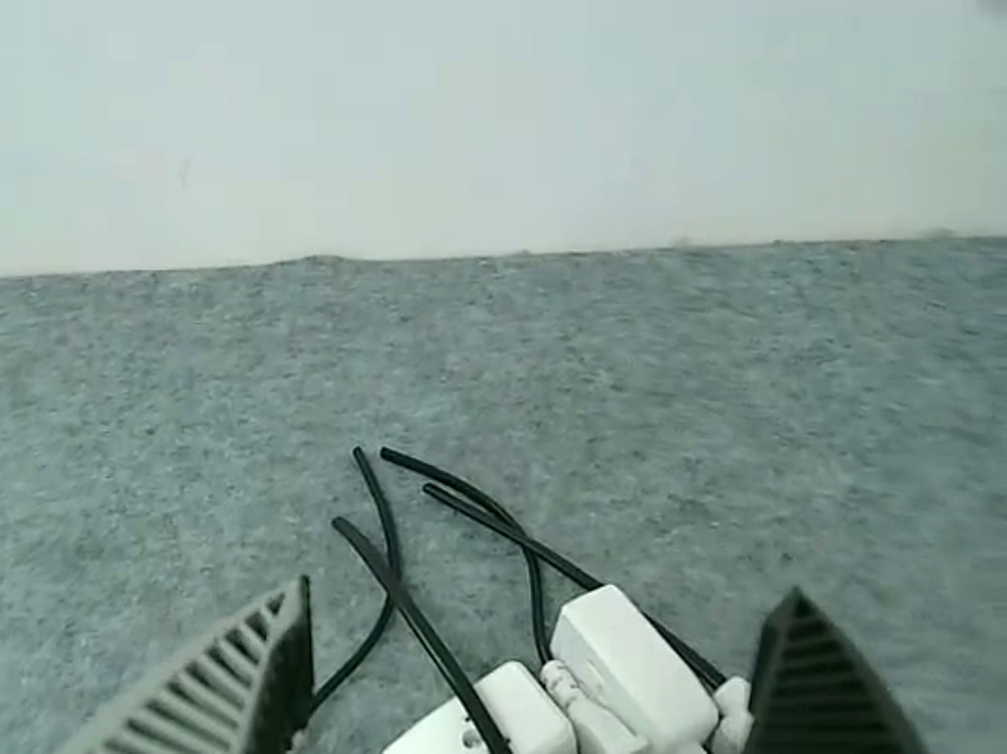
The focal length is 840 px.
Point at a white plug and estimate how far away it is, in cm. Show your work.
Position in the image: (632, 685)
Opposite edges: (610, 709), (678, 652)
Apparent size = sqrt((678 - 610)**2 + (709 - 652)**2) = 89 px
Physical size ~ 2.4 cm
Depth = focal length * physical size / apparent size = 840 * 2.4 / 89 = 22.7 cm
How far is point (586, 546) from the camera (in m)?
0.270
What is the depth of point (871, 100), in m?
0.354
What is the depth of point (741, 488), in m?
0.277
